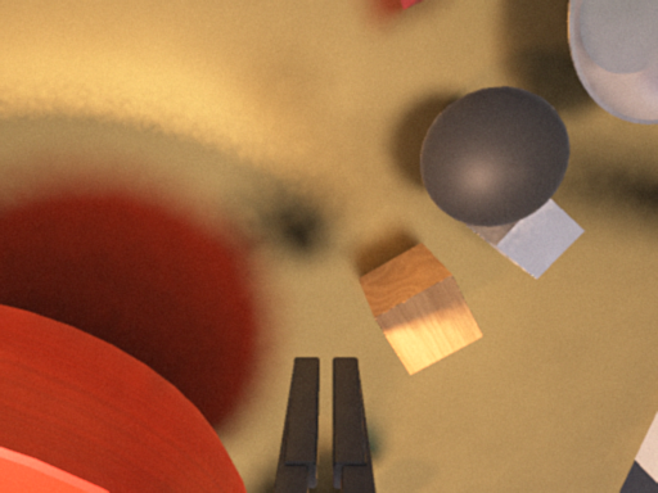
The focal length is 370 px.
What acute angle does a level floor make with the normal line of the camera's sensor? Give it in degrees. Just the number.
67

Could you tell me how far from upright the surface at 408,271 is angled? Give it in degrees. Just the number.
0

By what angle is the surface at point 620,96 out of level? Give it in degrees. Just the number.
47

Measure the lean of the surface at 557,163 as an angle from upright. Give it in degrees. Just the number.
64

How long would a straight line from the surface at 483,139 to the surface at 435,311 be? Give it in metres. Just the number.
0.073

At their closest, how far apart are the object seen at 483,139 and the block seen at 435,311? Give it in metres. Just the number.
0.020

